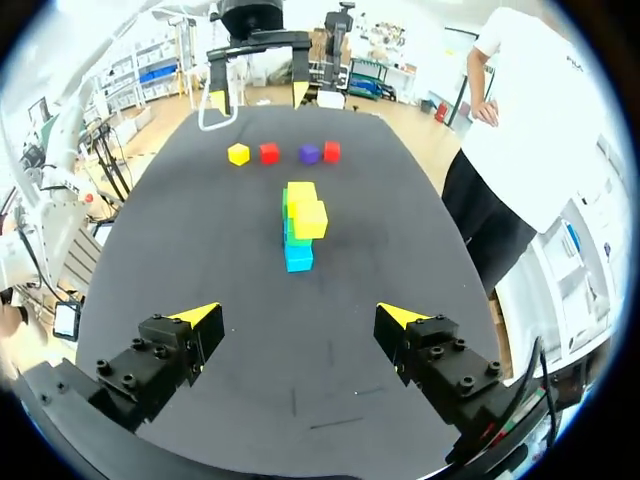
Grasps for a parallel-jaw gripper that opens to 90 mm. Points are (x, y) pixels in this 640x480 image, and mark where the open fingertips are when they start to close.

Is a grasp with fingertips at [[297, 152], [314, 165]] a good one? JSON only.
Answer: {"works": true}

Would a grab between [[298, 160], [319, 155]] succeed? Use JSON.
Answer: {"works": true}

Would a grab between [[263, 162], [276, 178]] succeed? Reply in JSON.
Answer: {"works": false, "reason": "finger_hits_object"}

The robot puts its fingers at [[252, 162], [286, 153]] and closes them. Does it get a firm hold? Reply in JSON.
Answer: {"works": true}

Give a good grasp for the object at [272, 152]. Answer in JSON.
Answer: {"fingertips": [[256, 159], [281, 154]]}

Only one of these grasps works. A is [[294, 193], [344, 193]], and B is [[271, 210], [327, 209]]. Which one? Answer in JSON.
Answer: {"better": "B", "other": "slips"}

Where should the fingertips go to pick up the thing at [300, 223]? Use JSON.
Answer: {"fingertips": [[278, 222], [328, 222]]}

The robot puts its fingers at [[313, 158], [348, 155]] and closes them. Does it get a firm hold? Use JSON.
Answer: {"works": false, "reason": "blocked"}

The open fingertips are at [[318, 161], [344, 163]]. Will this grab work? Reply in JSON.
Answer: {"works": false, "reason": "misses"}

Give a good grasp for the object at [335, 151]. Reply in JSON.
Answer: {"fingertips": [[319, 153], [342, 156]]}

